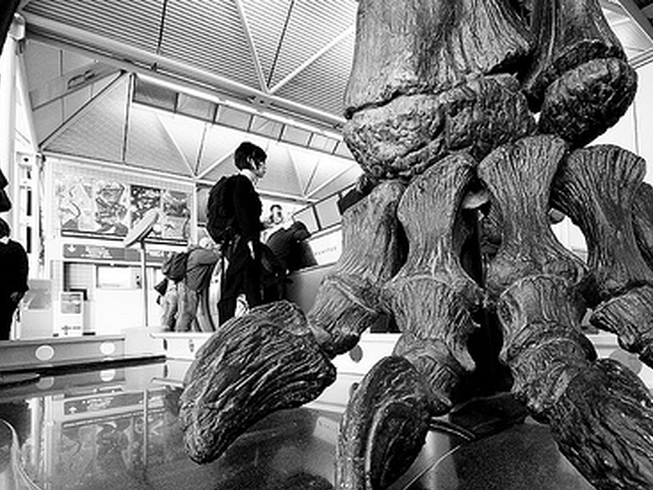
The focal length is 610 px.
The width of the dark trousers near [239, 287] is 0.3 m.
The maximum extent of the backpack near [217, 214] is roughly 0.4 m.
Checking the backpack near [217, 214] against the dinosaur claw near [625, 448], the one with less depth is the dinosaur claw.
